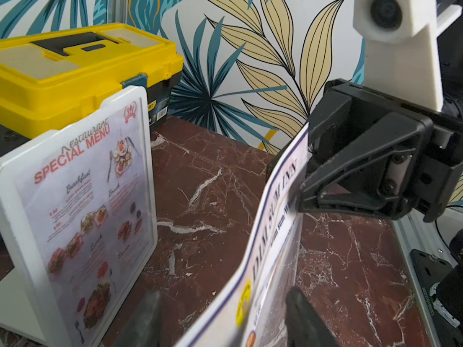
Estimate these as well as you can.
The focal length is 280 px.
Is the yellow toolbox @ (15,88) to the gripper's left or to its right? Use a full sentence.
Relative to my fingers, the yellow toolbox is on my left.
How far is it, along the gripper's heading, from the fingertips to the yellow toolbox? Roughly is fine. Use a full sentence.
Along the gripper's pointing direction, the yellow toolbox lies ahead of the fingertips by 0.24 metres.
